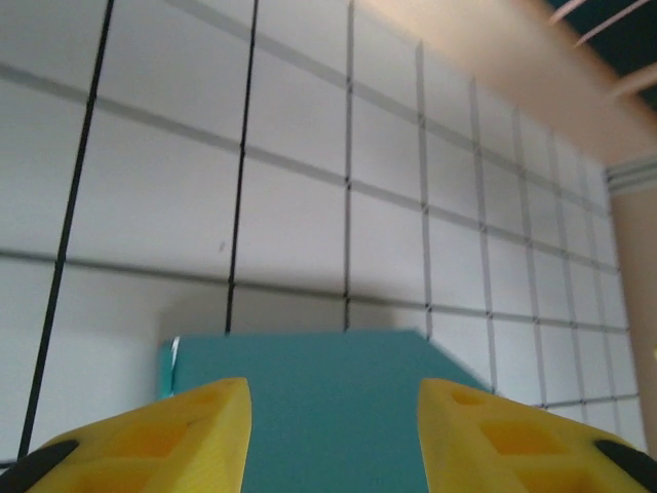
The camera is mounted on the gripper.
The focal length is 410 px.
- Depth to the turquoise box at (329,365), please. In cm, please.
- 25.7 cm
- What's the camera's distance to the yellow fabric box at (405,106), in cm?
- I can't find the yellow fabric box in this picture.
